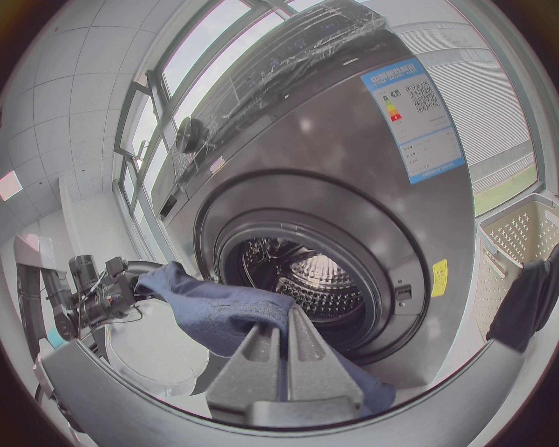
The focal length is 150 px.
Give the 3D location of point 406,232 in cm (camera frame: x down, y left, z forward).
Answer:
(1.0, -13.1, 12.8)

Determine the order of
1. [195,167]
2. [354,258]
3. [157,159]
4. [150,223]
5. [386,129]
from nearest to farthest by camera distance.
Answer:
[386,129] < [354,258] < [195,167] < [157,159] < [150,223]

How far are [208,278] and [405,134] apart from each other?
1.498 feet

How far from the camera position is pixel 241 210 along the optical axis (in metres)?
0.224

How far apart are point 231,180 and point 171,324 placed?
0.344 metres

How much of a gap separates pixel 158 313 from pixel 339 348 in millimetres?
403

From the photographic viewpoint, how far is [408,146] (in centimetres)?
10.0

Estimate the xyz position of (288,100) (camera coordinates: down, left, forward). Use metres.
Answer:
(-0.125, -0.008, 0.128)

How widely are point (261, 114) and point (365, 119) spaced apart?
0.108m

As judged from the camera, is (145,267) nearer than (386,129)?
No

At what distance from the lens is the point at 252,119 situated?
0.490 ft

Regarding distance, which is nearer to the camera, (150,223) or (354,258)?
(354,258)

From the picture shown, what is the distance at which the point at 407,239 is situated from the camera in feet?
0.427

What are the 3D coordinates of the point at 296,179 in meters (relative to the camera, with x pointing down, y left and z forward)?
(-0.048, -0.018, 0.164)

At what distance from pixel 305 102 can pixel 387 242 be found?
0.170 m

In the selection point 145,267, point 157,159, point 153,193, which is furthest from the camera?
point 157,159

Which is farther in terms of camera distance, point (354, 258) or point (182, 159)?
point (182, 159)

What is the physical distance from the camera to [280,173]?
0.167 meters

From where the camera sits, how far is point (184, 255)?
372 millimetres

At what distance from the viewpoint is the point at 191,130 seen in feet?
0.607

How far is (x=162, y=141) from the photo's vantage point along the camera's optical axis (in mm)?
1386

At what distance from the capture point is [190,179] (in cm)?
23.2

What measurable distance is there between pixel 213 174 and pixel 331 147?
0.545ft
